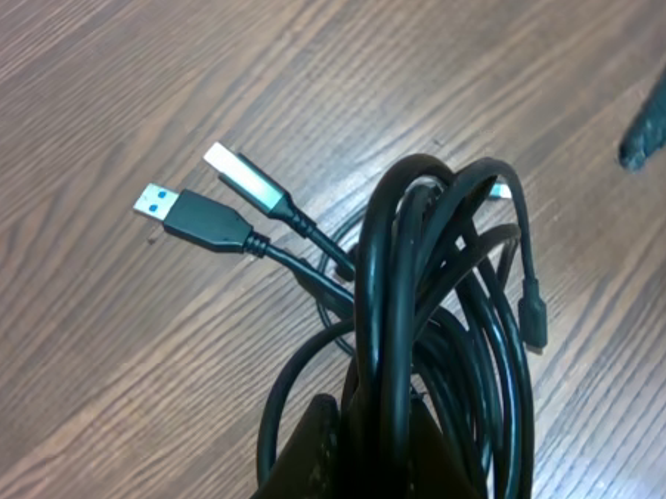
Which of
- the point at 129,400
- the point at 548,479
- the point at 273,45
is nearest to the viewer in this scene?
the point at 548,479

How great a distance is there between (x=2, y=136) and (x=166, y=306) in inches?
6.61

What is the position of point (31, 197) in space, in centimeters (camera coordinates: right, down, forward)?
(-19.7, -3.5, 33.4)

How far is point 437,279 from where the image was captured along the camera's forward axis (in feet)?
0.348

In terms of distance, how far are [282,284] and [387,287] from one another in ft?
0.745

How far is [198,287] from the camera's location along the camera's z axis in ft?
1.018

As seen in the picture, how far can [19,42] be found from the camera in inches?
14.21

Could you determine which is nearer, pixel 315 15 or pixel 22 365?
pixel 22 365

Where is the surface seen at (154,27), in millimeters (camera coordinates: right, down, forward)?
(-126, -158, 354)

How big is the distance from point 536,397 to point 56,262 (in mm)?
311

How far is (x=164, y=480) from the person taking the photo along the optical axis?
0.943ft

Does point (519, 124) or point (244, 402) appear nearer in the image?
point (244, 402)

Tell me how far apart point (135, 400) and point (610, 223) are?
0.316 meters

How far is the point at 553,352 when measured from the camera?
0.281 metres

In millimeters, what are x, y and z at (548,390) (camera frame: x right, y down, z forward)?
(129, 85, 276)

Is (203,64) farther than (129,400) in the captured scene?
Yes

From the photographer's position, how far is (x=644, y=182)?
0.297m

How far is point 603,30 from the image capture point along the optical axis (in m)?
0.323

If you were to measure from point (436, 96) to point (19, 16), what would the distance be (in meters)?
0.304

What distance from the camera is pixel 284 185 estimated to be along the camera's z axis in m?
0.319

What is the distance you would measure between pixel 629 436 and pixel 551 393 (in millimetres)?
51

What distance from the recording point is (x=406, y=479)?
0.071 m

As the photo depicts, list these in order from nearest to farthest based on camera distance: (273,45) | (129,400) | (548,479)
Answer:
1. (548,479)
2. (129,400)
3. (273,45)
